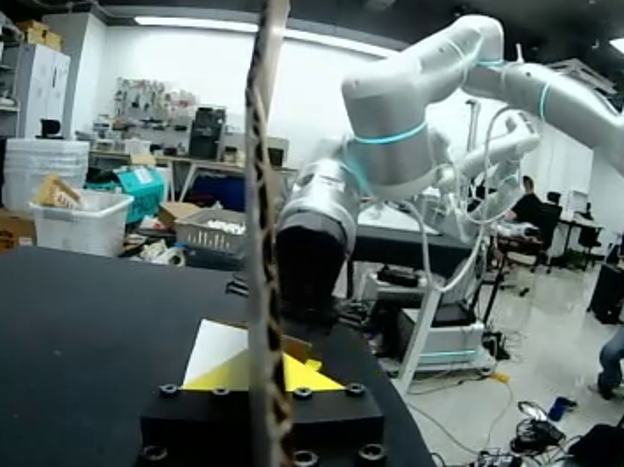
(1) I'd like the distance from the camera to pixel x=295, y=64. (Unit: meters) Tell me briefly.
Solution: Depth: 4.68m.
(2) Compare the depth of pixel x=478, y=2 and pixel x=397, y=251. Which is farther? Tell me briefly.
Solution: pixel x=478, y=2
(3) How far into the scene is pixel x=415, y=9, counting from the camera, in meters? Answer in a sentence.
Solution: The depth is 4.22m.
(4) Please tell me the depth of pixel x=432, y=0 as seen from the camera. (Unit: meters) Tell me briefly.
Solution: 4.07m, roughly.
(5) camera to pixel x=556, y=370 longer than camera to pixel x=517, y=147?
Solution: Yes.
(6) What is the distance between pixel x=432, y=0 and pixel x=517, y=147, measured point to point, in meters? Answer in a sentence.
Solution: I get 3.97m.
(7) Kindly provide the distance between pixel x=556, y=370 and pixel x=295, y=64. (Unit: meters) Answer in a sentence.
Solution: My estimate is 4.58m.
